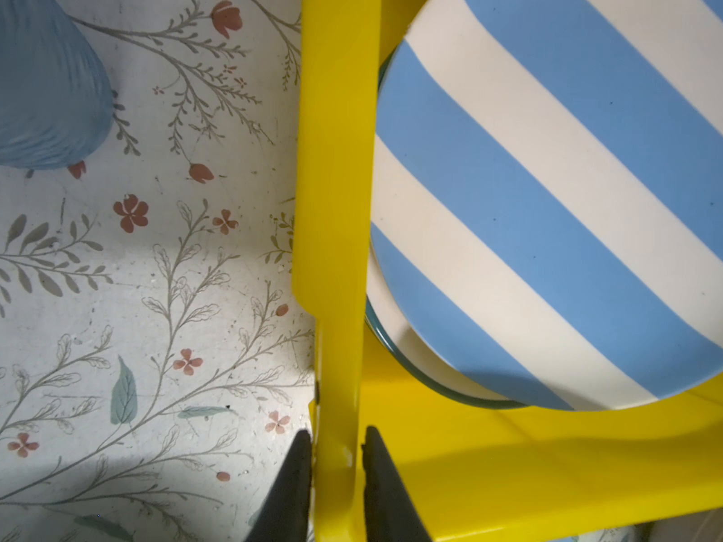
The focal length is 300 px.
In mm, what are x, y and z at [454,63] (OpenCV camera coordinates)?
(37, -80, 129)

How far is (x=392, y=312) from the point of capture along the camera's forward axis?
15.0cm

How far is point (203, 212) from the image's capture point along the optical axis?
0.513ft

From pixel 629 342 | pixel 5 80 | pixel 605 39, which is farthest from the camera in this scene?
pixel 629 342

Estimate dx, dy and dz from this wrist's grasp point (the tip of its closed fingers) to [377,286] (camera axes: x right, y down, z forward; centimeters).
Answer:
(1.6, -4.4, 5.2)

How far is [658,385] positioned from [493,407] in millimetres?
74

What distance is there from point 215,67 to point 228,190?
0.192ft

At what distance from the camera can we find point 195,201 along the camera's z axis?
15.5cm

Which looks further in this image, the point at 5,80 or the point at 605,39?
the point at 605,39

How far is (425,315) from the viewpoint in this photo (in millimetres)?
148

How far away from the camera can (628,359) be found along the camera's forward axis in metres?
0.155

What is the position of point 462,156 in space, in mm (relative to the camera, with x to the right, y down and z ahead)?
(42, -46, 135)

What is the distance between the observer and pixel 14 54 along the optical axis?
0.080 metres

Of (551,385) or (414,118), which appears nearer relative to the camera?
(414,118)

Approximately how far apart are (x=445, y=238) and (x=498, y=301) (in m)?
0.038

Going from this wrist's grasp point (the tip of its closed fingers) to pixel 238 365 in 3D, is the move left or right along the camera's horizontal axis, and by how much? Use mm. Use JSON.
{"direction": "left", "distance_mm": 62}

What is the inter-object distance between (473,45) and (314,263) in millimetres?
113

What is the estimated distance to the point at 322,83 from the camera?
3.06 inches

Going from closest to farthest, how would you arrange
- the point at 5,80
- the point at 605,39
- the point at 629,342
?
the point at 5,80 < the point at 605,39 < the point at 629,342

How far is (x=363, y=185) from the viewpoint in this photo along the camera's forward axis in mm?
82

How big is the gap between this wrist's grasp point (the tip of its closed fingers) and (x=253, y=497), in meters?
0.129

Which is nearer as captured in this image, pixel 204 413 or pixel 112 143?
pixel 112 143

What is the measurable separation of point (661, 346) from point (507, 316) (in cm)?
7.1

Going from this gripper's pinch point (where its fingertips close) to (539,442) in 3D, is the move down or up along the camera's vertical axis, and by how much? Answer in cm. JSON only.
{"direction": "down", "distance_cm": 2.5}

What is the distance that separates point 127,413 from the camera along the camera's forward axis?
154 millimetres

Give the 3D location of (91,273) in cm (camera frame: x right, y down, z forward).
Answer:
(-13.7, 0.1, 14.3)

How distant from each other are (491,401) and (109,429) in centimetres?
20.4
